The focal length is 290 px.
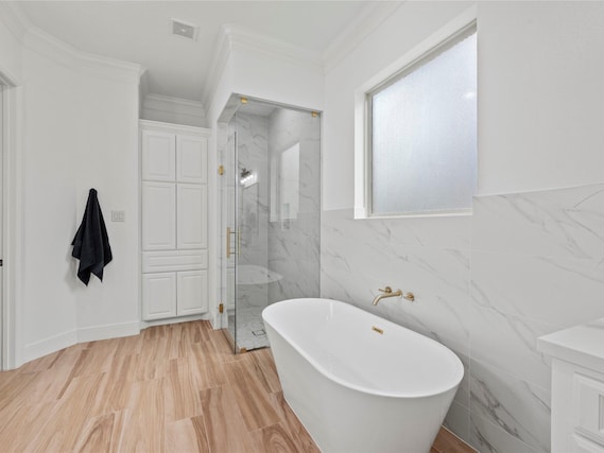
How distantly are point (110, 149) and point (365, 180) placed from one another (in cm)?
247

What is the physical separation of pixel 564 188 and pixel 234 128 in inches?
93.5

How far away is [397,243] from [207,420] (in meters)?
1.56

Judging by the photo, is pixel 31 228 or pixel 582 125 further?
pixel 31 228

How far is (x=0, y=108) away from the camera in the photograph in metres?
2.17

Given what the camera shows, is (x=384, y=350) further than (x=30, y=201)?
No

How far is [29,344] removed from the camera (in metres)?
2.32

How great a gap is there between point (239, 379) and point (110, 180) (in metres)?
2.24

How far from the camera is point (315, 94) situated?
2784 mm

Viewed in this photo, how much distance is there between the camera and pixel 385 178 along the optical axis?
2.25 metres

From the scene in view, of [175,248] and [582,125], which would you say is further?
[175,248]

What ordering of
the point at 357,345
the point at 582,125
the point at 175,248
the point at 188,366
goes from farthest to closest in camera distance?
1. the point at 175,248
2. the point at 188,366
3. the point at 357,345
4. the point at 582,125

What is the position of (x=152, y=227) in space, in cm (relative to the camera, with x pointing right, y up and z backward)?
(-162, -1, -312)

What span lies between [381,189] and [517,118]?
3.41ft

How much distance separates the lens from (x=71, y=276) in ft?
8.69

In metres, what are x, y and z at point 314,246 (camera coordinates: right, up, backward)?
(0.12, -0.20, -2.87)

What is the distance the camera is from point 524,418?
1.28m

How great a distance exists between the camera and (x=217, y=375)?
2.18 m

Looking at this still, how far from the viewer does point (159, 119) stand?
142 inches

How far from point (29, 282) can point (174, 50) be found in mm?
2352

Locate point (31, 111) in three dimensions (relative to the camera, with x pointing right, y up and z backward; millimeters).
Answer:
(-2222, 941, -2339)

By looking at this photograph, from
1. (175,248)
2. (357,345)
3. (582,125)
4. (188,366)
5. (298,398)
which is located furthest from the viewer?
(175,248)

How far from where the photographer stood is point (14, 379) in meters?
2.06
